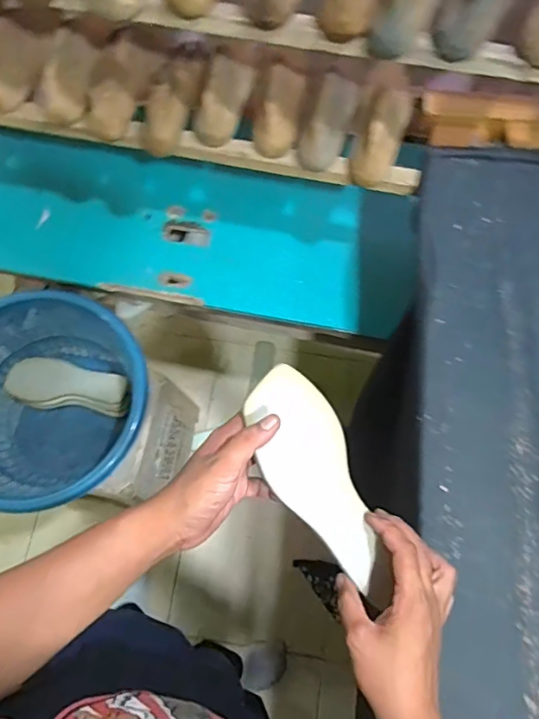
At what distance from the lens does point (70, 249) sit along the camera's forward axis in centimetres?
104.6

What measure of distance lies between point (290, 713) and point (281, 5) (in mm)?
1438

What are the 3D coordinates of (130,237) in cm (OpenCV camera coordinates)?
(-27.9, -24.6, 103.4)

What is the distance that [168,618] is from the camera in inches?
50.55

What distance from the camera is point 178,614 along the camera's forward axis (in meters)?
1.280

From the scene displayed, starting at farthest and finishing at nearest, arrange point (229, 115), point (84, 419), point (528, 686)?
1. point (84, 419)
2. point (229, 115)
3. point (528, 686)

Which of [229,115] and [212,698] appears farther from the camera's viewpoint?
[229,115]

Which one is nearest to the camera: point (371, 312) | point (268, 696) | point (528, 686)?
point (528, 686)

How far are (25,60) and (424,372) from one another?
71.6 cm

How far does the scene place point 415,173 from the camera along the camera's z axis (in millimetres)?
749

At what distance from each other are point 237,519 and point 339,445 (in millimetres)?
922

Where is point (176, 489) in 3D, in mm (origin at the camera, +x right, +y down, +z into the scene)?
(-76, 106, 418)

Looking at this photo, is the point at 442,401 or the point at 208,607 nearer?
the point at 442,401

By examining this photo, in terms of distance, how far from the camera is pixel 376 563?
483 mm

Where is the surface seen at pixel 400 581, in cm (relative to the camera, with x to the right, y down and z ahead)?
(11.1, 18.9, 43.7)

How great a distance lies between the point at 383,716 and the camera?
394mm

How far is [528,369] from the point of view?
2.038ft

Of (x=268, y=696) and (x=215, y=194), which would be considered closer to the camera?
(x=215, y=194)

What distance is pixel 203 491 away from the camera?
0.409 m

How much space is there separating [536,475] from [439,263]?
279mm

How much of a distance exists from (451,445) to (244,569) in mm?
895

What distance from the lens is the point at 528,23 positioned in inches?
21.12

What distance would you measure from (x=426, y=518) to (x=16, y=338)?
33.33 inches
